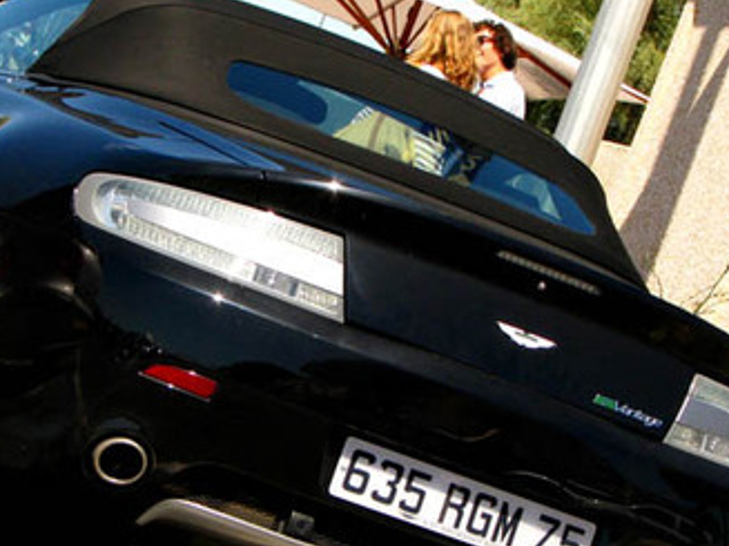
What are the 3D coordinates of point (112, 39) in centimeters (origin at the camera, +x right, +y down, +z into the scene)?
(-58, -54, 373)

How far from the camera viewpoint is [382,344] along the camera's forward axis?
2.81m

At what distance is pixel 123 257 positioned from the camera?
9.20 ft

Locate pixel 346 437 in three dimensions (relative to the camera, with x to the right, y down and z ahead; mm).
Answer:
(-30, 282, 2794)

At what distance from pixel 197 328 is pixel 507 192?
1.47 m

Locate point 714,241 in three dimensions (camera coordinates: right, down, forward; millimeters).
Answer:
(2201, -196, 10181)

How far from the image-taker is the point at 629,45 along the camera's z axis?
24.8 ft

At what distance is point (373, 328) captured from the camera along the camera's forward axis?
2.82m

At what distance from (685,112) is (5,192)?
8858 mm

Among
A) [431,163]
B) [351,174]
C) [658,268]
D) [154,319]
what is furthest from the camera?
[658,268]

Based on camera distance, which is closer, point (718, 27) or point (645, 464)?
point (645, 464)

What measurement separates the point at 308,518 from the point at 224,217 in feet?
1.77

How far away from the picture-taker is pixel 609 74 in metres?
7.44

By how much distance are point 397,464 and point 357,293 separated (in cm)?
30

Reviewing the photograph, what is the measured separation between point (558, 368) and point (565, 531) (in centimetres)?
29

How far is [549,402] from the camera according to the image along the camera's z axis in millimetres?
2866

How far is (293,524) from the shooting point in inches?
111

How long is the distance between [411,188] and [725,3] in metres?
8.25

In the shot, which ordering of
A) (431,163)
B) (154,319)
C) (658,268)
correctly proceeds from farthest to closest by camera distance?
(658,268)
(431,163)
(154,319)

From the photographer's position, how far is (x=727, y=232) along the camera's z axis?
33.0 feet

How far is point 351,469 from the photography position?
9.19 feet

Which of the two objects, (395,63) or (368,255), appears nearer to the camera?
(368,255)

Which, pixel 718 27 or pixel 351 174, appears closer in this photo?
pixel 351 174
